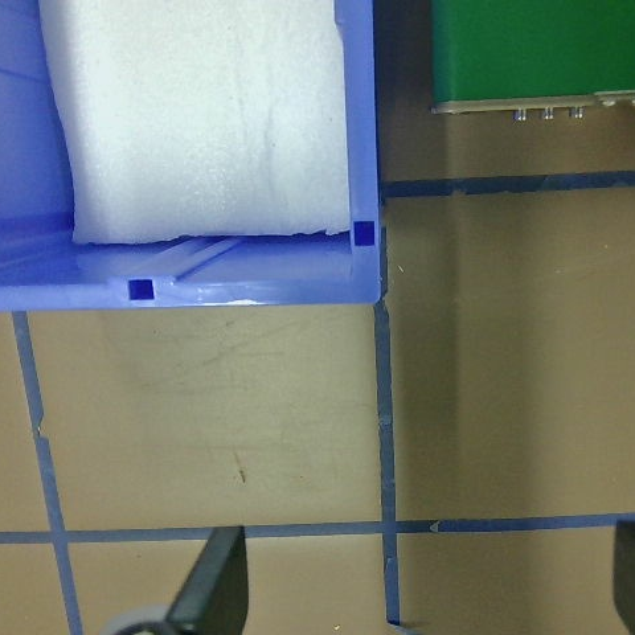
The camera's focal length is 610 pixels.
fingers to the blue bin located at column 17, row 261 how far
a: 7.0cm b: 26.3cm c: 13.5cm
b
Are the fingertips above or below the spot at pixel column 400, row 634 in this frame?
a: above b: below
a
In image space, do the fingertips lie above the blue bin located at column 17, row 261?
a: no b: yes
a
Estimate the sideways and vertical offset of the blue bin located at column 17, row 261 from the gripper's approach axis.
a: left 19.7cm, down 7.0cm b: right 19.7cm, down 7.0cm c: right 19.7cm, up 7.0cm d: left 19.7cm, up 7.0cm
d
